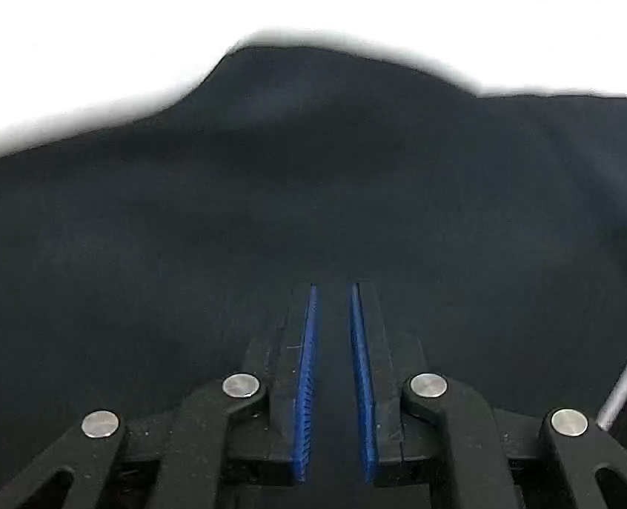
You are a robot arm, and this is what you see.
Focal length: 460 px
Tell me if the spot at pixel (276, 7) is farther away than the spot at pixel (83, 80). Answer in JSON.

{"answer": true}

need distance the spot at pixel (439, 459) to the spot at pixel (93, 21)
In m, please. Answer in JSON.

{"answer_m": 0.324}

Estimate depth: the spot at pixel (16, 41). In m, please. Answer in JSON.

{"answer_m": 0.233}

